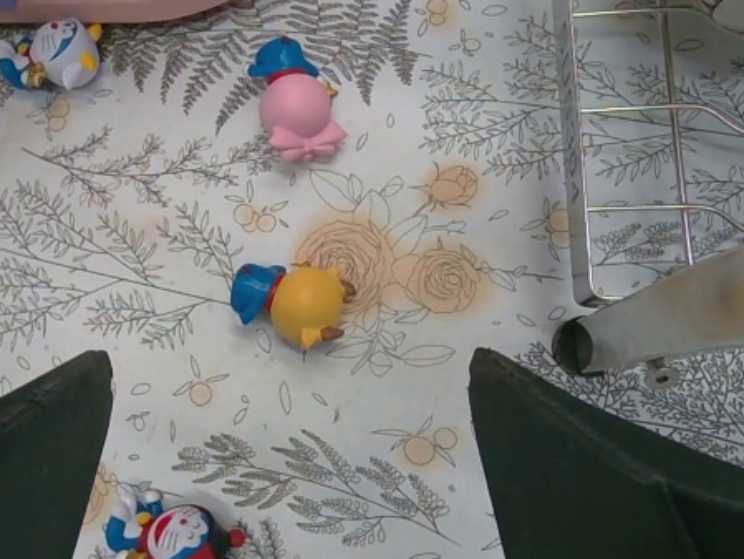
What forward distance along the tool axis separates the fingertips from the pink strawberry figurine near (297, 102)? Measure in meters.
0.139

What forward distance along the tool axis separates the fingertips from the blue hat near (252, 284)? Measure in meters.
0.077

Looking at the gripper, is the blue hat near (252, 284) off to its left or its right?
left

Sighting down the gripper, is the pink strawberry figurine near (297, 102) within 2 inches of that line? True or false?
true

